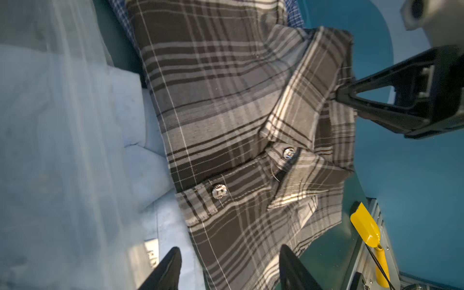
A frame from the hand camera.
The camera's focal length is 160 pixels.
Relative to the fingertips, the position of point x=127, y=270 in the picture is lower.
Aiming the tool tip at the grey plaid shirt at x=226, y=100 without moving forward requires 0 centimetres to the left and 6 centimetres up.
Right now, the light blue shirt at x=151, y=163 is 9 centimetres from the gripper tips.
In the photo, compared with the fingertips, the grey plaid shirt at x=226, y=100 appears higher.
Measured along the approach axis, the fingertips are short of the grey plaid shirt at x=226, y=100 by 9 centimetres.
